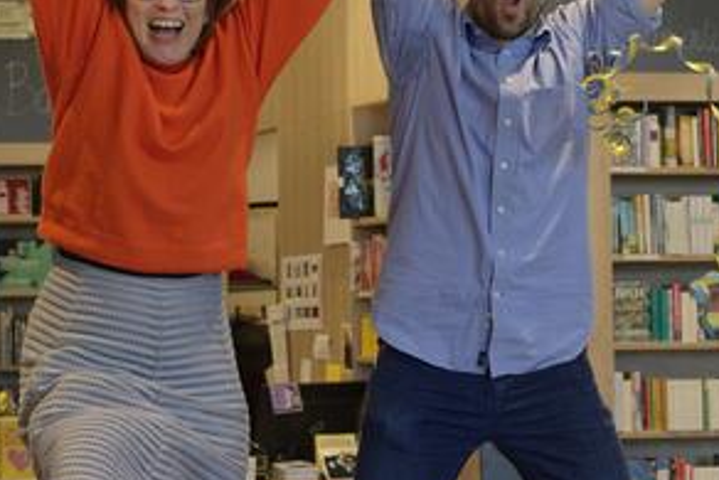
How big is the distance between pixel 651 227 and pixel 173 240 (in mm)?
6361

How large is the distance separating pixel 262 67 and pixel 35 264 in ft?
30.1

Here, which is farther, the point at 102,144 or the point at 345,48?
the point at 345,48

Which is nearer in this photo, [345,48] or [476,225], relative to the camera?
[476,225]

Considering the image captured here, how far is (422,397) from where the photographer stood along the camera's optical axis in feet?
14.6

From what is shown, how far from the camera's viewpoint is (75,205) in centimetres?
422

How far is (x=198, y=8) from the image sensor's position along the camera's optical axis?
431 centimetres

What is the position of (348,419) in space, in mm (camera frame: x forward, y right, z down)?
(9229, -42, 679)

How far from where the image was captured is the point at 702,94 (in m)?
10.3

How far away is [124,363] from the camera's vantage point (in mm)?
4225

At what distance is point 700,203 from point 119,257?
6491 mm

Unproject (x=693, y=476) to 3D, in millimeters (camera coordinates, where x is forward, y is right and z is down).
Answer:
(10159, 1388, 984)

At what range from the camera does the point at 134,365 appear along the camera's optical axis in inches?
167

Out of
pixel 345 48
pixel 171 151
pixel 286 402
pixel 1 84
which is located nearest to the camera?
pixel 171 151

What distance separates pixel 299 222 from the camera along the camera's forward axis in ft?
38.2

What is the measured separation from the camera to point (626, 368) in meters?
10.4

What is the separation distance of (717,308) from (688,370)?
300 millimetres

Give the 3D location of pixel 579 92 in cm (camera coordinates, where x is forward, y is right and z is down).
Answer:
(463, 42, -28)

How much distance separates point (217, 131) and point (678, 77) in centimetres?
626

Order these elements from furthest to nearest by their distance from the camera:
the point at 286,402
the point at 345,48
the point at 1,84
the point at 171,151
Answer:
1. the point at 1,84
2. the point at 345,48
3. the point at 286,402
4. the point at 171,151

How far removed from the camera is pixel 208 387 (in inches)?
169

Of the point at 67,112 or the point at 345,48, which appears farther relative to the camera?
the point at 345,48

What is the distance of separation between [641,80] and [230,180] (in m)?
6.12
